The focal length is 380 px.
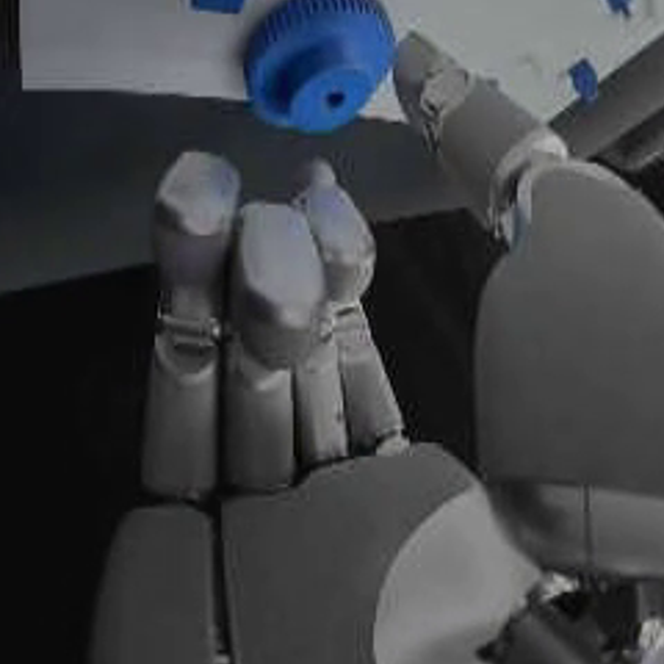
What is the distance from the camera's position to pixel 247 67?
0.118 metres

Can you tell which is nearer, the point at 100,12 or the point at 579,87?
the point at 100,12

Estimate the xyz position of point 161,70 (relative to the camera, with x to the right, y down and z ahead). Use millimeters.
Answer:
(-64, -70, 113)

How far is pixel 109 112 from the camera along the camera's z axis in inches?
4.84

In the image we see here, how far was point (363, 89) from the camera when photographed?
5.08 inches

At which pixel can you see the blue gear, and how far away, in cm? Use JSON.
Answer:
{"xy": [322, 56], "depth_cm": 11.1}

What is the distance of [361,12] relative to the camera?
4.12 inches

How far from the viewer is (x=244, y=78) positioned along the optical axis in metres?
0.122

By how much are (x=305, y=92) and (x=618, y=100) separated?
1.487 feet

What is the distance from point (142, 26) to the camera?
0.093 meters

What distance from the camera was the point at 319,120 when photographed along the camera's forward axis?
0.449ft

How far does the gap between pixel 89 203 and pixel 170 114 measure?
0.068m

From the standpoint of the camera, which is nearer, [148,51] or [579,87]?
[148,51]

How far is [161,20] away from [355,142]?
14.4 cm

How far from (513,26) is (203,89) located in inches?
6.11

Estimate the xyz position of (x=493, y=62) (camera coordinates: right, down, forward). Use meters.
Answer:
(0.091, -0.123, 0.174)

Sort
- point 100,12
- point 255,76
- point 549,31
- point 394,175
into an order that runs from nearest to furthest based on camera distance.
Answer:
point 100,12, point 255,76, point 549,31, point 394,175

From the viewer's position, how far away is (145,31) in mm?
95
